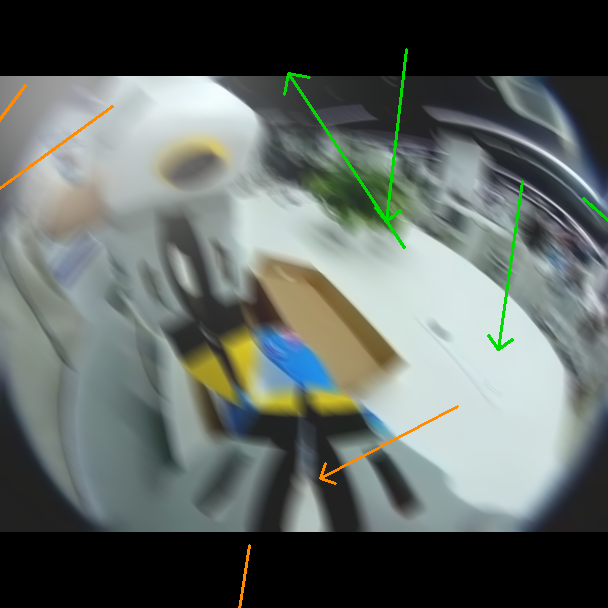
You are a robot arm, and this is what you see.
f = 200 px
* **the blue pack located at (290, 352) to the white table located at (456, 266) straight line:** 32.7 inches
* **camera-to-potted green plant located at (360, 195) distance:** 21.0 inches
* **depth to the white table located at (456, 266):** 25.7 inches
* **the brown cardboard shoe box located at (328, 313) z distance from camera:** 16.1 inches
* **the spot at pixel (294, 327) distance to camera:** 11.9 inches
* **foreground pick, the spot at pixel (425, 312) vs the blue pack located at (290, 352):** the blue pack located at (290, 352)
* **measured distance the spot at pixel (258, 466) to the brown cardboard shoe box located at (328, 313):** 14.6 inches
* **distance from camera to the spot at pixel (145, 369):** 11.4 inches
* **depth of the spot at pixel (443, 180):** 140.7 inches
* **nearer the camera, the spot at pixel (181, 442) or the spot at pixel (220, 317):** the spot at pixel (220, 317)
